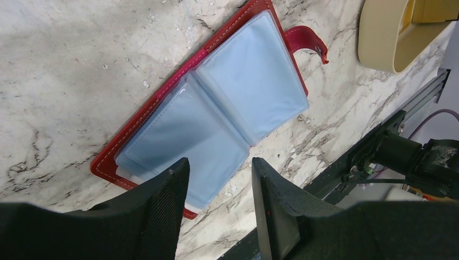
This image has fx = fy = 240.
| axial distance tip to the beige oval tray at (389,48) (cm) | 13.7 |
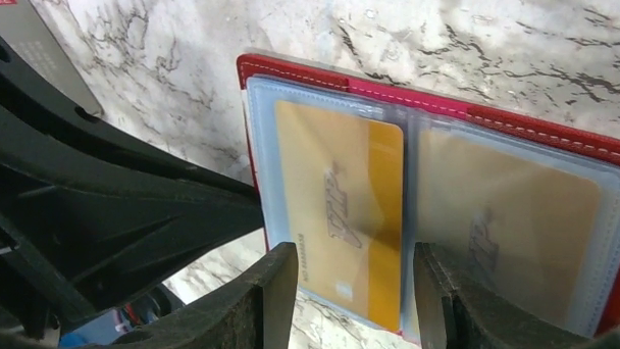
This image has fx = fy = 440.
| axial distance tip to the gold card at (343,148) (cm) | 3.0 |
